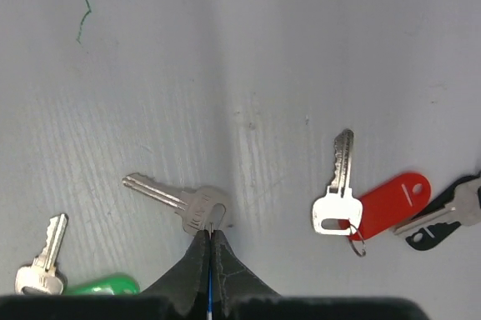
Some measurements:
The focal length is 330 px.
Q: Would a gripper starting at the right edge of the image have more or less risk of hitting the silver key at column 338, row 206 than one at the left edge?
A: More.
Q: To set a cup down as far from the red tag at column 390, row 204 as possible, which side of the image should it go on, right or left?
A: Left.
Q: Which way, right or left, should the robot turn its wrist to bring the silver key at column 338, row 206 to the middle of the picture?
A: Right.
